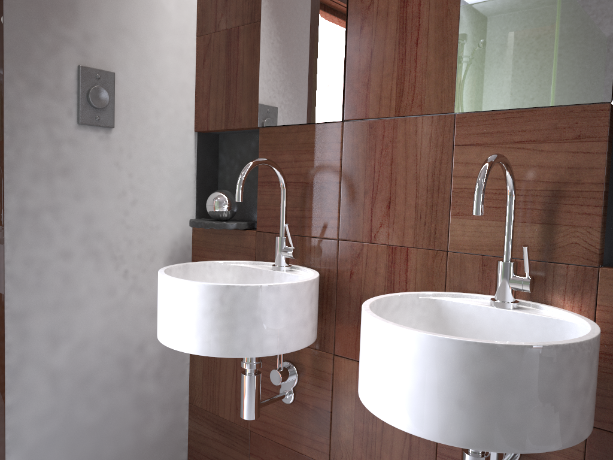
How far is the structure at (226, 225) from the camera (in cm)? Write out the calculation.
Endpoints: (189, 222), (255, 226)
Real size ~ 21.8 cm
Apparent size = sqrt((255 - 189)**2 + (226 - 222)**2) = 66 px
Focal length ~ 530 px
Depth = focal length * real size / apparent size = 530 * 21.8 / 66 = 175.1 cm
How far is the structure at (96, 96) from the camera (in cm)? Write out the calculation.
Endpoints: (96, 68), (95, 126)
Real size ~ 16.6 cm
Apparent size = sqrt((96 - 95)**2 + (126 - 68)**2) = 58 px
Depth = focal length * real size / apparent size = 530 * 16.6 / 58 = 151.7 cm
